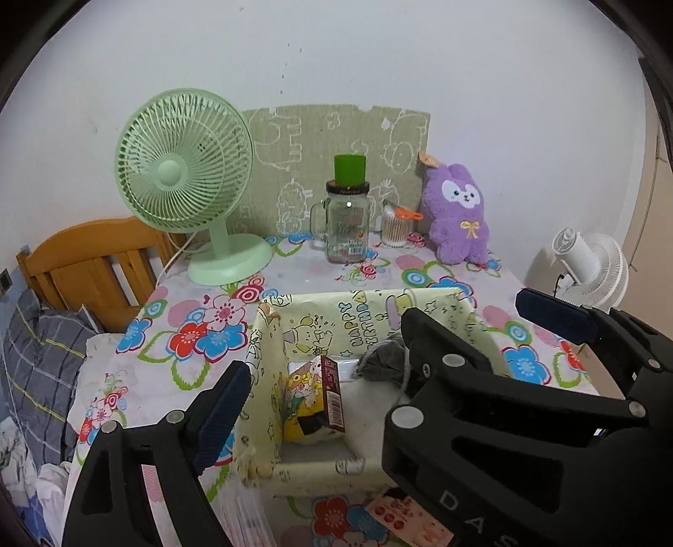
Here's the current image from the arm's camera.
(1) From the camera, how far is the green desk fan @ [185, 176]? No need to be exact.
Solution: 26 cm
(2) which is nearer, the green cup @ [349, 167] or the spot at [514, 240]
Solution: the green cup @ [349, 167]
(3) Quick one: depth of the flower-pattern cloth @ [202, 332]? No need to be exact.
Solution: 33 cm
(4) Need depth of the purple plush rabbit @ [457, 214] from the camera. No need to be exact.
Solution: 44 cm
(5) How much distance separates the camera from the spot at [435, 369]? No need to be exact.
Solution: 7 cm
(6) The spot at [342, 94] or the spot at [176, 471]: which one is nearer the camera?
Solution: the spot at [176, 471]
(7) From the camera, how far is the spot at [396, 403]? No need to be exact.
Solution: 20 cm
